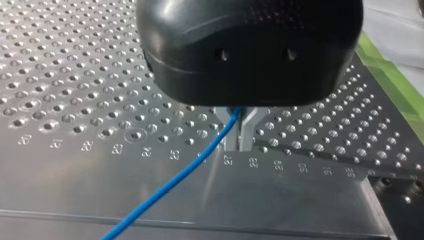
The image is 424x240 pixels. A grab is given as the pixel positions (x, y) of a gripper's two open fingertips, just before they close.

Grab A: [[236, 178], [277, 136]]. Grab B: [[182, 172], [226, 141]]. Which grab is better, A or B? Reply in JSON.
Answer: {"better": "B", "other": "misses"}

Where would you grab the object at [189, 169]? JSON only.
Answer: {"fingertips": [[176, 147], [234, 182]]}

